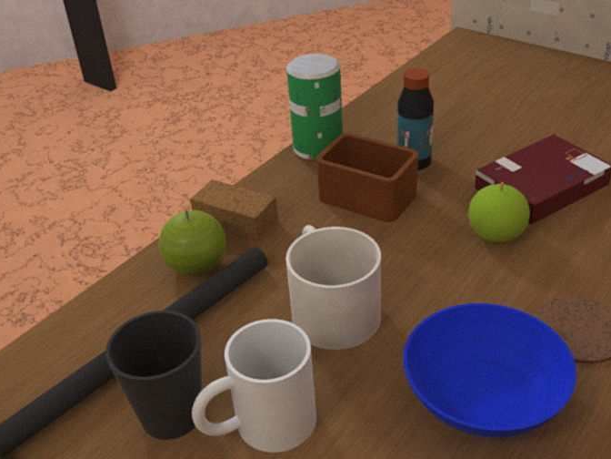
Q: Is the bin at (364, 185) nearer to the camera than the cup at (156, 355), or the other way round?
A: The cup.
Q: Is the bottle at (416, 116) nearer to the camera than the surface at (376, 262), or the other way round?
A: The surface at (376, 262).
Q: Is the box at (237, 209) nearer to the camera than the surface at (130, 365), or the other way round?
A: The surface at (130, 365).
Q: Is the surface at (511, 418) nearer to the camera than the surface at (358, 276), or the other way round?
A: The surface at (511, 418).
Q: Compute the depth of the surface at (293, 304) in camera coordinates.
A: 72.0 centimeters.
